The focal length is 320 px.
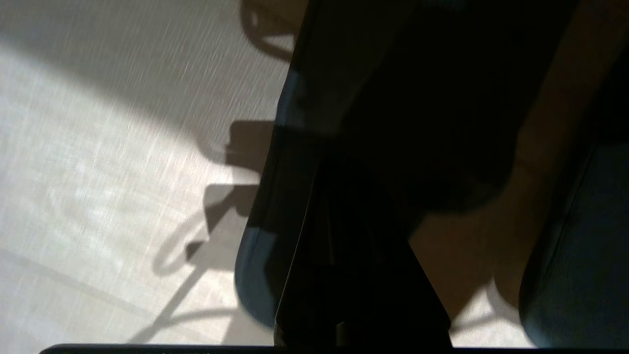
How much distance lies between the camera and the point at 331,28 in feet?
0.453

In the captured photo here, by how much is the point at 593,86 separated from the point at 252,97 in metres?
0.156

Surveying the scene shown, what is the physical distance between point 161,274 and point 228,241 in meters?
0.050

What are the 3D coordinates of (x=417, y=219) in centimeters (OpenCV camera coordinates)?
(5.2, 2.1, 16.4)

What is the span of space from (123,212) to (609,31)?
0.252m

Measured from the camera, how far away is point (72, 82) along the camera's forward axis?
0.157 m

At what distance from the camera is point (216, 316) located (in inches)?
7.92

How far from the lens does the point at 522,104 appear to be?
14.4cm

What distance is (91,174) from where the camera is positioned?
173 millimetres

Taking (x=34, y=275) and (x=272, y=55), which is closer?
(x=272, y=55)

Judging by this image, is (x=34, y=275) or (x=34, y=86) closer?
(x=34, y=86)

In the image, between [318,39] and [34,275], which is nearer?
[318,39]

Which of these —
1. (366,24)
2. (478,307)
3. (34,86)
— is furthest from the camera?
(478,307)

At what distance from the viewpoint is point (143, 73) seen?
0.509 ft

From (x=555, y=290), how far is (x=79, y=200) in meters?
0.260

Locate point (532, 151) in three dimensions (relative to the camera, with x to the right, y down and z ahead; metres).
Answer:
(0.103, -0.012, 0.150)

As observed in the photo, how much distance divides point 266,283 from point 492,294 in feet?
0.430

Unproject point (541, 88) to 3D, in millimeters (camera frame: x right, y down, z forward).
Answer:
(102, -40, 142)

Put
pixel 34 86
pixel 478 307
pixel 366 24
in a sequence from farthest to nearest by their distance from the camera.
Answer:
pixel 478 307
pixel 34 86
pixel 366 24

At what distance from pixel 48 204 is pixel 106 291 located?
63 millimetres

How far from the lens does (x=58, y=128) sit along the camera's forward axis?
0.540 ft

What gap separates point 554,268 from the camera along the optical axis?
157 millimetres

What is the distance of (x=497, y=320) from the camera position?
0.188 m
